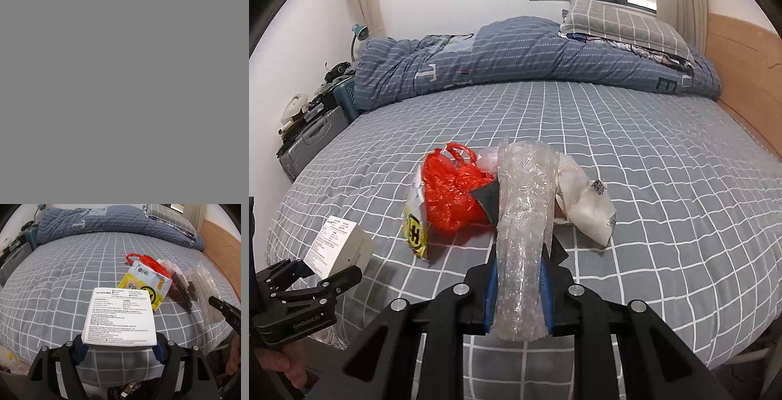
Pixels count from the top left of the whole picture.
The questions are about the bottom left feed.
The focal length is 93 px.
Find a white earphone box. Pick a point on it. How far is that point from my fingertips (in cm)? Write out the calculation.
Where the fingertips would meet: at (119, 327), depth ~ 13.1 cm
White earphone box: at (120, 317), depth ~ 9.0 cm
Ahead = object depth - fingertip depth = 9.0 - 13.1 = -4.1 cm
Right of the fingertips ~ 0.1 cm
Down from the fingertips ~ -2.1 cm
Straight-line distance = sqrt(ahead**2 + right**2 + down**2) = sqrt((-4.1)**2 + 0.1**2 + (-2.1)**2) = 4.6 cm
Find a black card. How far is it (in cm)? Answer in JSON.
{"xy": [182, 291], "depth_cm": 20.4}
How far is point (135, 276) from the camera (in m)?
0.198
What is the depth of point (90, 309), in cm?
9.3
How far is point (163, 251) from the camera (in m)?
0.468
